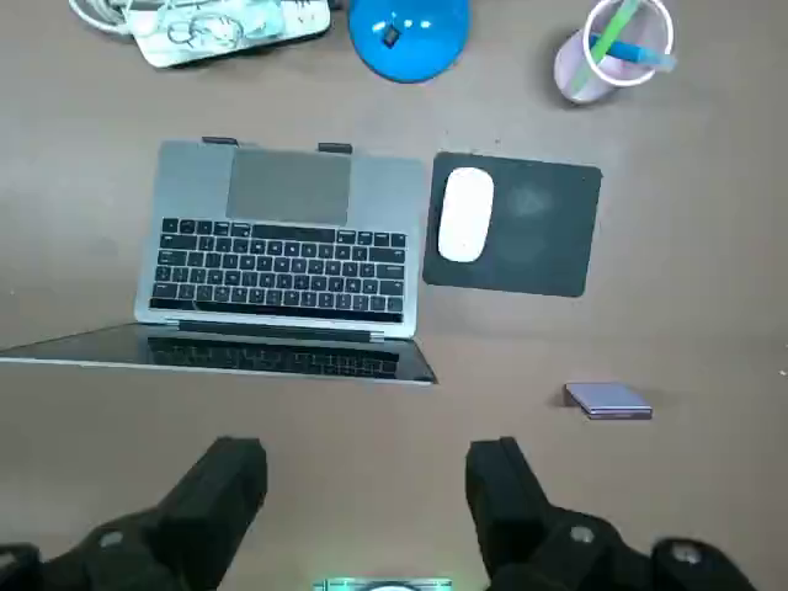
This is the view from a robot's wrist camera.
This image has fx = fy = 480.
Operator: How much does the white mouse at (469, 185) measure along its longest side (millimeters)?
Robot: around 110 mm
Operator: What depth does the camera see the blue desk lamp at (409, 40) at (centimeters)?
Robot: around 54.8 cm
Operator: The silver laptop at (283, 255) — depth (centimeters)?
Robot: around 53.0 cm
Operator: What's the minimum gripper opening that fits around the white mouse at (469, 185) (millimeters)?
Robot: around 56 mm
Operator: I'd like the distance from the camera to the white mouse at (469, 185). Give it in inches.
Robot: around 22.1 in
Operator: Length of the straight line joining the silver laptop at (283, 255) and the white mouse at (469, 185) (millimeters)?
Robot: around 230 mm
